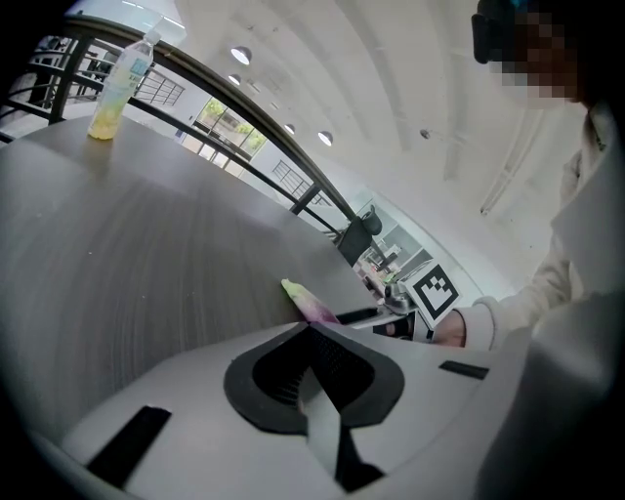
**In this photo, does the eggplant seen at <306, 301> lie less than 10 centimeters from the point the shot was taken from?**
no

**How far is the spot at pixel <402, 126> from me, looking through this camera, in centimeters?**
260.1 centimeters

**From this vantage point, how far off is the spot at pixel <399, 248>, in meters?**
4.348 meters

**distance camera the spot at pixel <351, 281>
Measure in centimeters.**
62.6 centimeters

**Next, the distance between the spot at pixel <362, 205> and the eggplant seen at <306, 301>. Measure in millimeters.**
5003 millimeters

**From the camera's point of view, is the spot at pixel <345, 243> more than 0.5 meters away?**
yes

